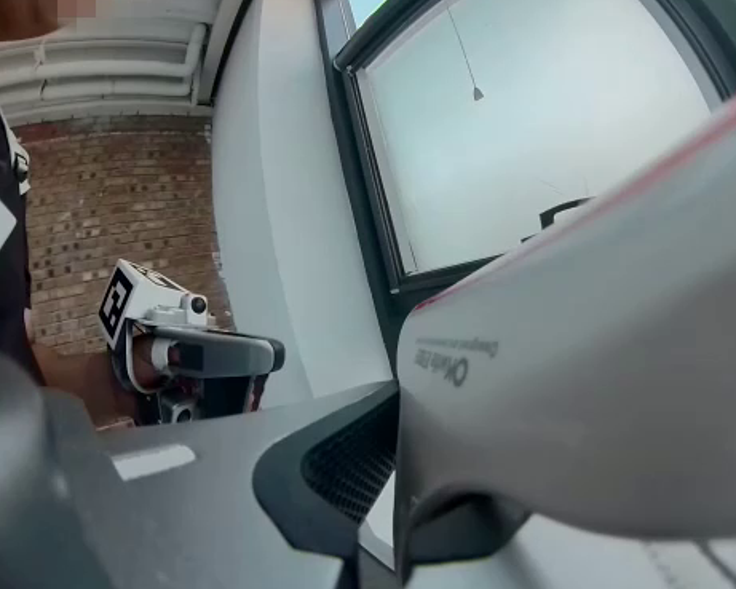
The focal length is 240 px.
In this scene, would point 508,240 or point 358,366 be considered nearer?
point 508,240

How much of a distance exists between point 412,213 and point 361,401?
623 mm

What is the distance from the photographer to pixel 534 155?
35.5cm

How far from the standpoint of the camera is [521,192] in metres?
0.397

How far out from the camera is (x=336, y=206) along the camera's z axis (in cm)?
65.1

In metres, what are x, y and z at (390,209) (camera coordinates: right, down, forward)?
(0.058, -0.237, 0.648)

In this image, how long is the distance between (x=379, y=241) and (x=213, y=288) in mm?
1187

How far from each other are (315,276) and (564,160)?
60.0cm

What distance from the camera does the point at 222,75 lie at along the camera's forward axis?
111.1 cm

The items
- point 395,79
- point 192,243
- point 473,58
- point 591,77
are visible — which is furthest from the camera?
point 192,243

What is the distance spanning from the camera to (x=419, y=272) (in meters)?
0.666

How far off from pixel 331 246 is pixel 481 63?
23.36 inches

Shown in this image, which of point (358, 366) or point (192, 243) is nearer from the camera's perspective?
point (358, 366)

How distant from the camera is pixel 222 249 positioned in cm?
127.0

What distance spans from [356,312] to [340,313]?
4.9cm

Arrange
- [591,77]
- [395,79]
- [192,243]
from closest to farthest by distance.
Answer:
[591,77] < [395,79] < [192,243]

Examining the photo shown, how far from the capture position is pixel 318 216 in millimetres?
615

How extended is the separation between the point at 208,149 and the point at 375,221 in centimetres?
151.2

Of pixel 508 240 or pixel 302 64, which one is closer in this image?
pixel 508 240

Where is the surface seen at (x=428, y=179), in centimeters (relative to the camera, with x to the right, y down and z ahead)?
(15.3, -30.2, 57.3)

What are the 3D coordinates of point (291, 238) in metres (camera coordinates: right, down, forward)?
(-0.185, -0.130, 0.566)

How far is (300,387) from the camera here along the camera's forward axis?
597mm

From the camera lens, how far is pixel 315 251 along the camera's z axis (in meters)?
0.603
